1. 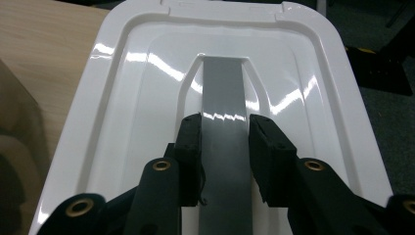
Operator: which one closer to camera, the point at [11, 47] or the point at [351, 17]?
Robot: Closer: the point at [11, 47]
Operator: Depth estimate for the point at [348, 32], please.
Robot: The point at [348, 32] sits about 151 cm away.
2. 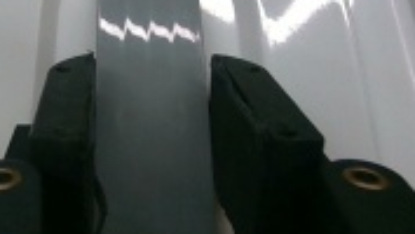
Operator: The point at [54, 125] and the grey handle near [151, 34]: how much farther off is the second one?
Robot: About 5 cm.
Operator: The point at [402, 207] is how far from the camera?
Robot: Roughly 7 cm from the viewpoint.
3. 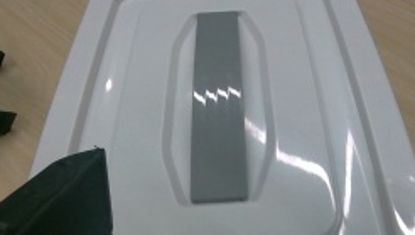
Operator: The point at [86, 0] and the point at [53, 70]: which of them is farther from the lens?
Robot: I'd go with the point at [86, 0].
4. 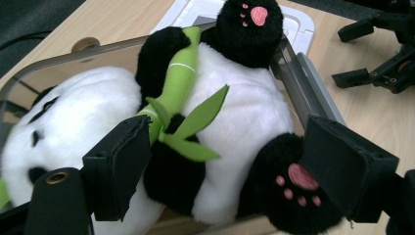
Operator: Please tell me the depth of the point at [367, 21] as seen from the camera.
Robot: 29 cm from the camera.
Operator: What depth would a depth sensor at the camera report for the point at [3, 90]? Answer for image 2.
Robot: Estimated at 14 cm.
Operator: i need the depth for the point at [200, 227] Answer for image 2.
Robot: Depth: 10 cm.
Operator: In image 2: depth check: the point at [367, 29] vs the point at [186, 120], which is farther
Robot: The point at [367, 29] is more distant.
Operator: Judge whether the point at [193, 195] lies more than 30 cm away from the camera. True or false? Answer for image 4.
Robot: false
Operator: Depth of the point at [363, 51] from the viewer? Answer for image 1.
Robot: The point at [363, 51] sits about 137 cm away.
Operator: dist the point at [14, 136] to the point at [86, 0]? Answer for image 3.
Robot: It's about 20 cm.
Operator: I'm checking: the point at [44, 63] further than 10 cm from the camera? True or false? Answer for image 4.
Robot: true
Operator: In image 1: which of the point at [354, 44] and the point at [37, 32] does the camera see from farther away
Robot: The more distant is the point at [354, 44].
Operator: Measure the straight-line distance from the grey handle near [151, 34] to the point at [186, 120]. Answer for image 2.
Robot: Around 3 cm, point to point.
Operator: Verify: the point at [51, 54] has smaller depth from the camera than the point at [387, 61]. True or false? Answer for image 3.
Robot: false
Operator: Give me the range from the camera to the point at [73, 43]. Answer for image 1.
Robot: About 34 cm.
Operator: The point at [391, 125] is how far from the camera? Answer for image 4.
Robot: About 27 cm from the camera.
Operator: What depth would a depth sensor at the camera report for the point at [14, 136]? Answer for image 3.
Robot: 36 cm.
